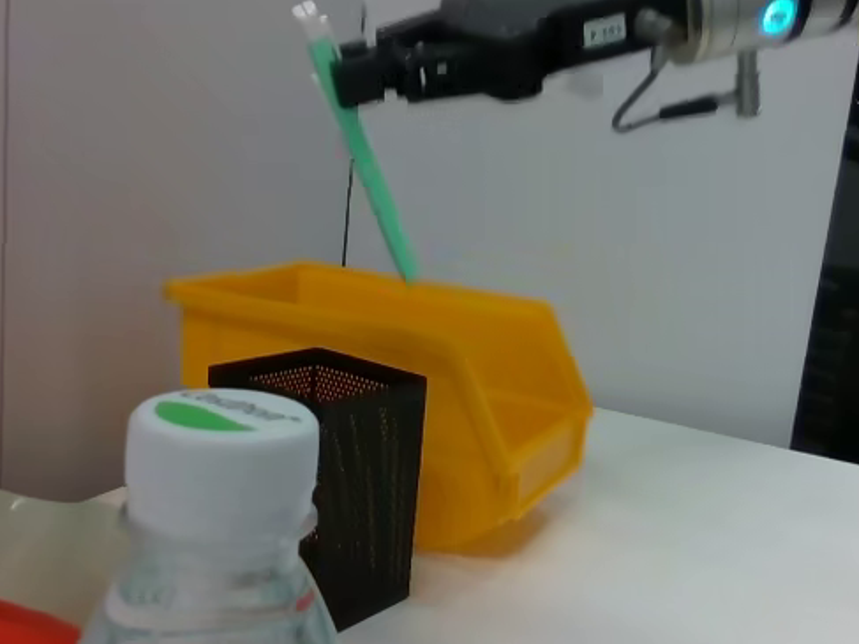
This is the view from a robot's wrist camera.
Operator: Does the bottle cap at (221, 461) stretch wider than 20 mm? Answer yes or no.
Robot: yes
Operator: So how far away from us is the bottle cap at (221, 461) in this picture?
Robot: The bottle cap at (221, 461) sits about 17.0 cm away.
